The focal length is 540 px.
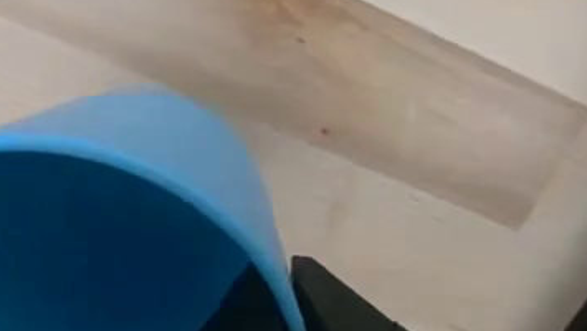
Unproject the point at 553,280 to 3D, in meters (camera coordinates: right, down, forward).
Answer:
(0.090, 0.040, 0.194)

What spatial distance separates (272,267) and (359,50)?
105 millimetres

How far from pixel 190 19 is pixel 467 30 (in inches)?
3.23

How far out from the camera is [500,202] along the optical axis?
0.602 feet

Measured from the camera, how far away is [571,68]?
17.1cm

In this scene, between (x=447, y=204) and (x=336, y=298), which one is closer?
(x=336, y=298)

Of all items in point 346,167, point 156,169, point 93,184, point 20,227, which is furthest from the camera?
point 346,167

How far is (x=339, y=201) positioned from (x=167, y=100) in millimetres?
65

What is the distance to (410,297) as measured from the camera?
192mm

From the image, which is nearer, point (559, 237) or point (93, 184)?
point (93, 184)

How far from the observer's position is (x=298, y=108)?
0.169 metres

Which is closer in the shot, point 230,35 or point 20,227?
point 20,227

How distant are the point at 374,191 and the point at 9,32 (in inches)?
4.91

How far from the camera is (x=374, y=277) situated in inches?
7.45

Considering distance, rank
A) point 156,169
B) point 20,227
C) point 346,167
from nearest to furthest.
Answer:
point 156,169 → point 20,227 → point 346,167

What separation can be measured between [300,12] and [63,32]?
0.071 metres

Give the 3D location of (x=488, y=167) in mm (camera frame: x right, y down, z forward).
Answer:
(62, 1, 180)

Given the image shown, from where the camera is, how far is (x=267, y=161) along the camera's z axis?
174mm

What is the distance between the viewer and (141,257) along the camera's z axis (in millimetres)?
155

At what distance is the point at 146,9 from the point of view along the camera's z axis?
15.7 cm

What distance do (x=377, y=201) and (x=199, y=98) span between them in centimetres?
6.7

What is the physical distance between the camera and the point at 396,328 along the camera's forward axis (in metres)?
0.074

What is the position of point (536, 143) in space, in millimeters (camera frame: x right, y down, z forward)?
(77, -7, 178)
